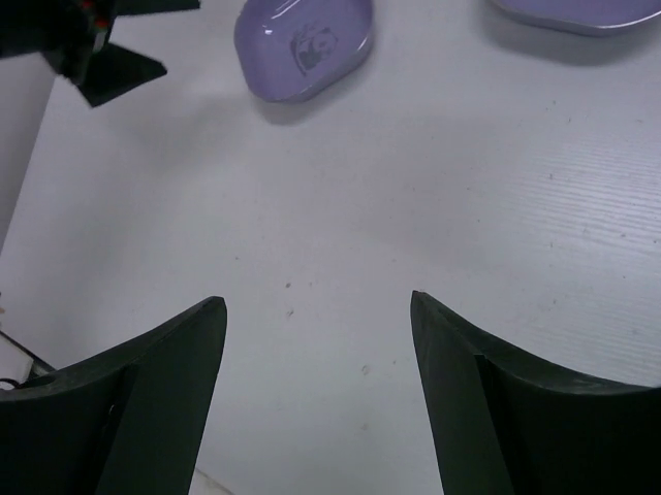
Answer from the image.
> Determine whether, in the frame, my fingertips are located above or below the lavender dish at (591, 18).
Below
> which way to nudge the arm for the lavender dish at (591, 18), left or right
Right
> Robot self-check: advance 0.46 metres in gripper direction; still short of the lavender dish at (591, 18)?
No
